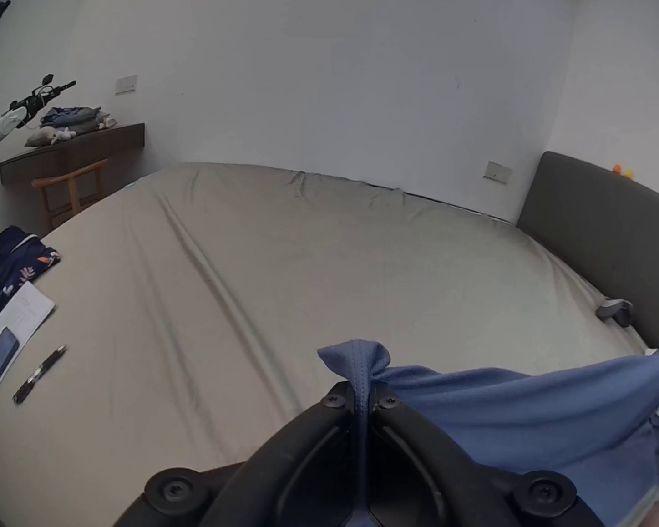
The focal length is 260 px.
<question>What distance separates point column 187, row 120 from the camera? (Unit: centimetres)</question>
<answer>109.8cm.</answer>
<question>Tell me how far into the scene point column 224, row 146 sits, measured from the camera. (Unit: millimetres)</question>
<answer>1177mm.</answer>
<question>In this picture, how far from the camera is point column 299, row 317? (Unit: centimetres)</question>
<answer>40.4cm.</answer>
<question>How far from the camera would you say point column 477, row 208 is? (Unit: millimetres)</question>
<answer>1281mm.</answer>
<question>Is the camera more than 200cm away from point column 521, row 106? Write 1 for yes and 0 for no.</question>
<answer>0</answer>
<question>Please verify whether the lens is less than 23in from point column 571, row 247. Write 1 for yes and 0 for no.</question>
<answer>0</answer>
